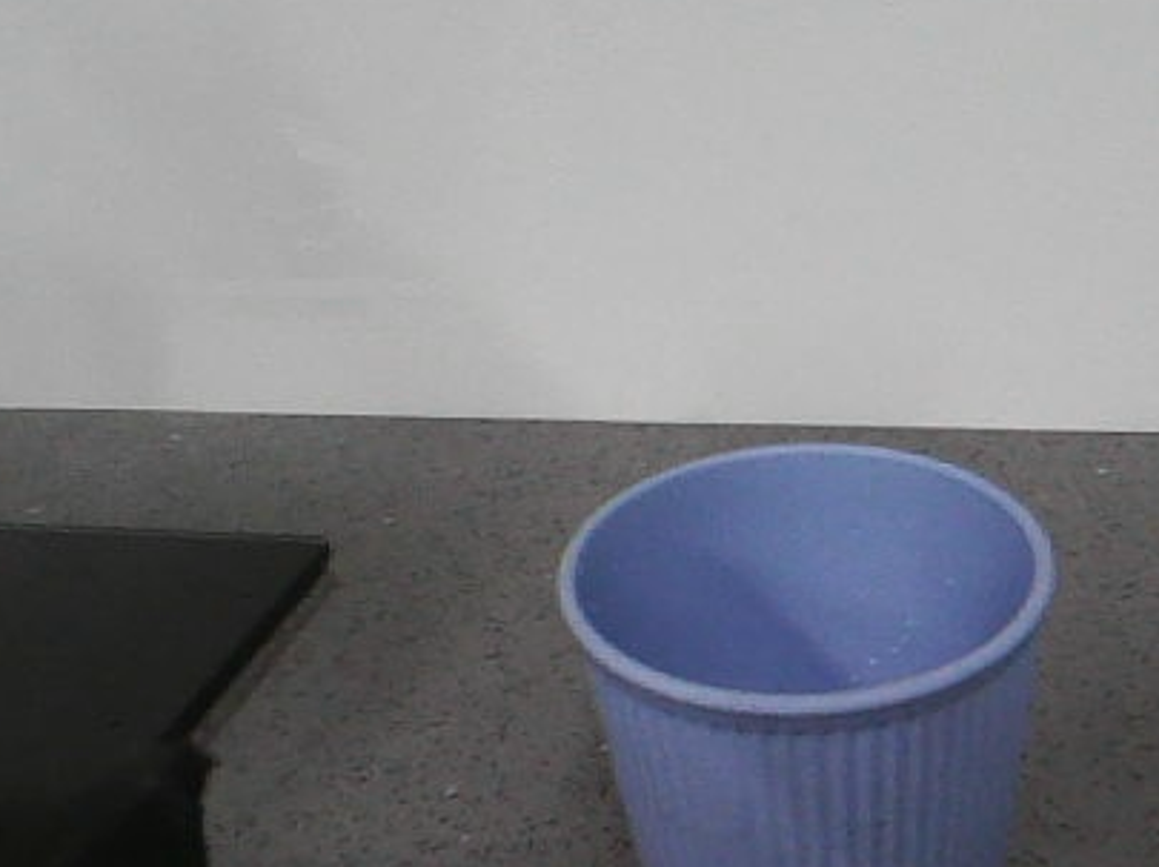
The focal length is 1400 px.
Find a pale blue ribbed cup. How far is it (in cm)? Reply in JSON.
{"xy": [805, 619], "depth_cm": 27.4}
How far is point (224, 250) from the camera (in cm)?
52.9
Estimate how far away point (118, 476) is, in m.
0.517
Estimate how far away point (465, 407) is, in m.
0.547
